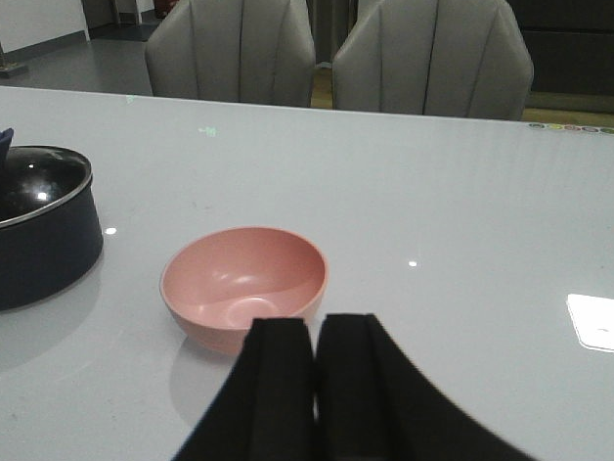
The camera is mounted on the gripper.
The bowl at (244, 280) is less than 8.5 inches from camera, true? nope
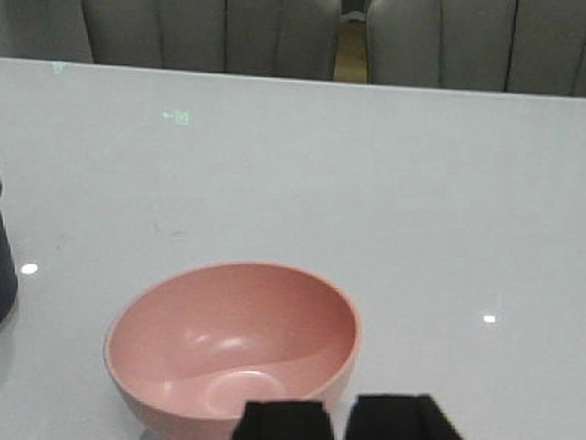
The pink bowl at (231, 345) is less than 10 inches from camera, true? nope
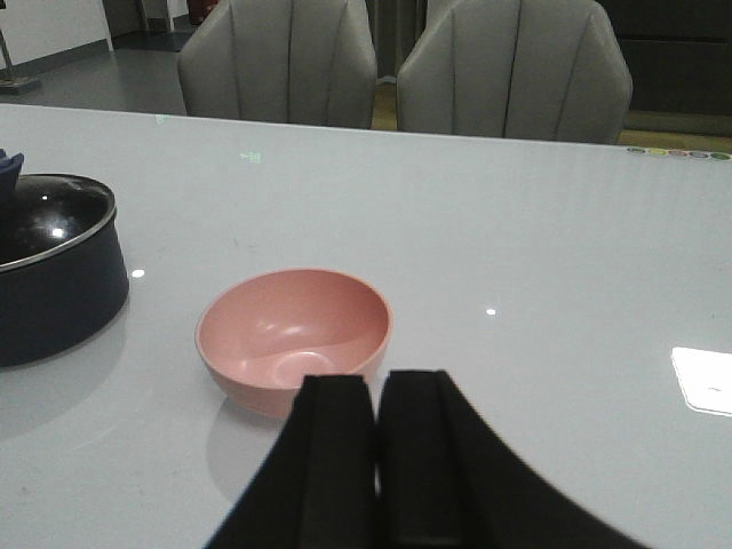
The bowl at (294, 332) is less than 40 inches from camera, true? yep
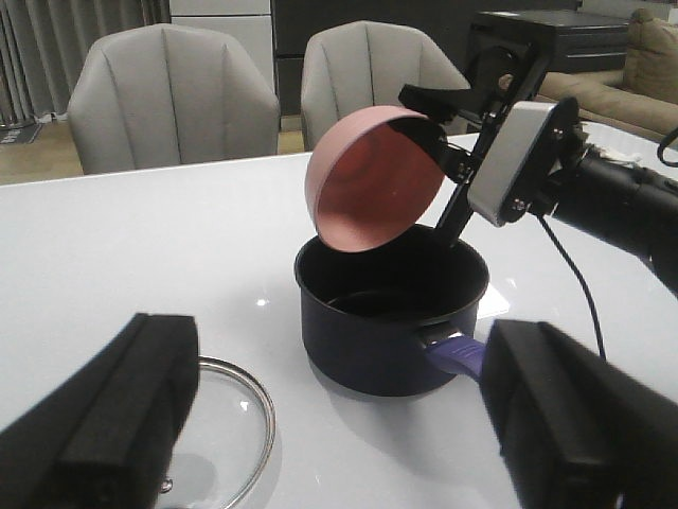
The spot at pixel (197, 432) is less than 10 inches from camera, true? nope
